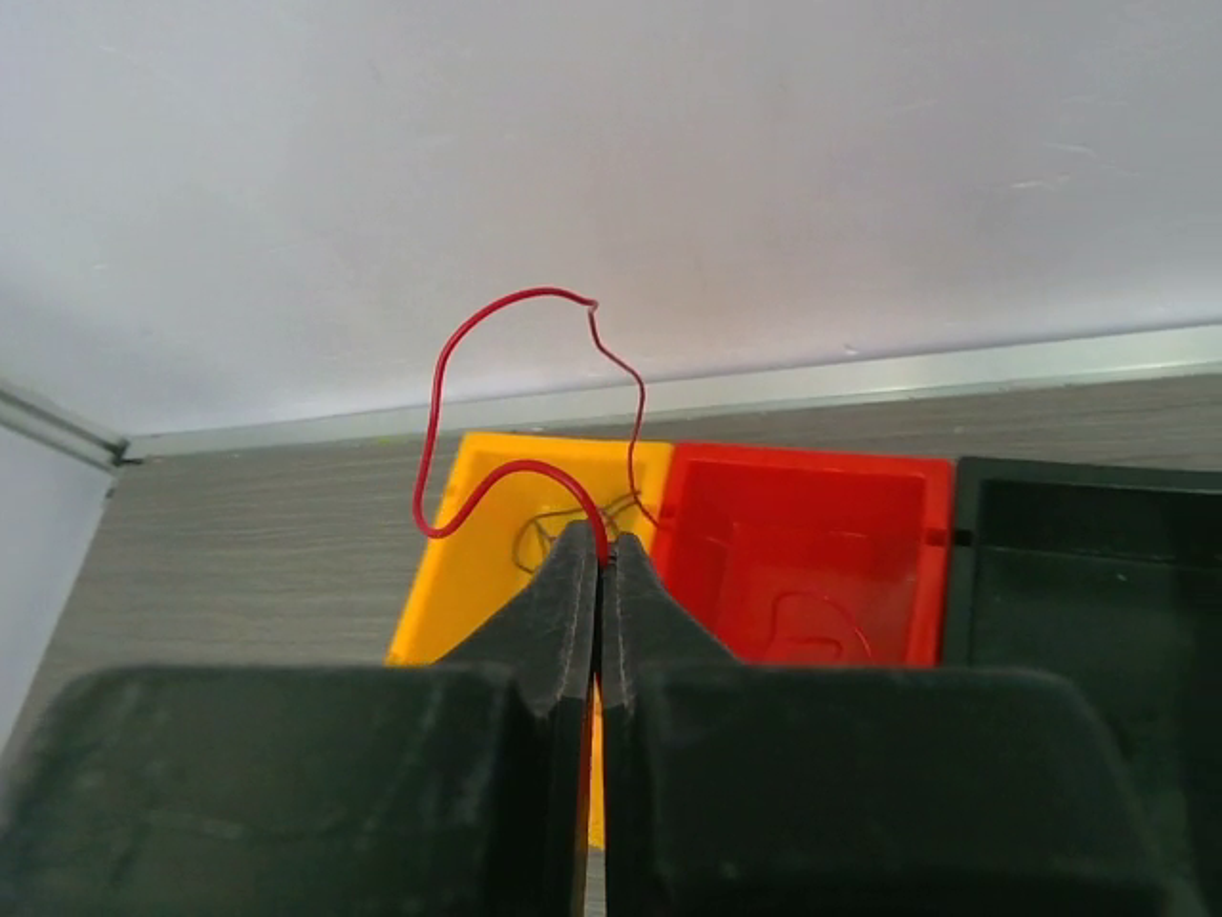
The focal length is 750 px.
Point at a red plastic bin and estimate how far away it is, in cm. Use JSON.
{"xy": [808, 554], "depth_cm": 37.9}
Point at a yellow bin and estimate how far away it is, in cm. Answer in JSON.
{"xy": [524, 511], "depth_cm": 43.1}
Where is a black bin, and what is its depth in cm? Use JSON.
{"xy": [1083, 568], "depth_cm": 33.0}
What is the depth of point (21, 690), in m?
0.577
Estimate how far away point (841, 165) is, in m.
0.315
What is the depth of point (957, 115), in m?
0.286
